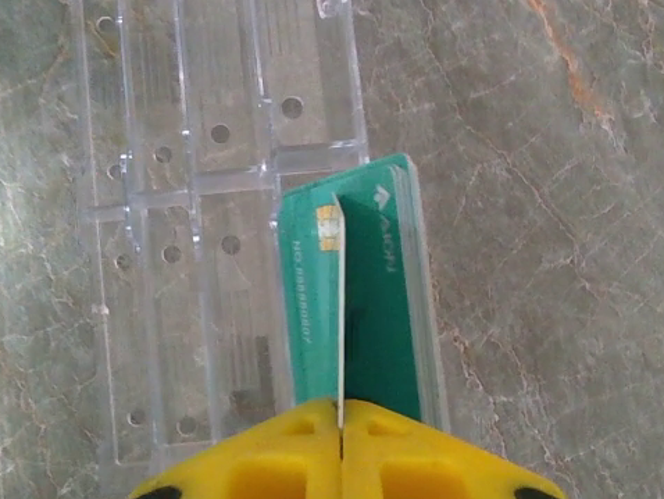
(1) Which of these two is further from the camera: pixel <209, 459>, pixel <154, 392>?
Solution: pixel <154, 392>
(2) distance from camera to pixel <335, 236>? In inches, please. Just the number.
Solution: 4.9
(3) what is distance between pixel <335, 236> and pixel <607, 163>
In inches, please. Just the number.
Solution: 6.4
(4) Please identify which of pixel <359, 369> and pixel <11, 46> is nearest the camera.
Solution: pixel <359, 369>
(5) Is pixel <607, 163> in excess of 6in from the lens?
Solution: Yes
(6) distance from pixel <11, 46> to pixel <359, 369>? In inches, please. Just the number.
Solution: 8.1
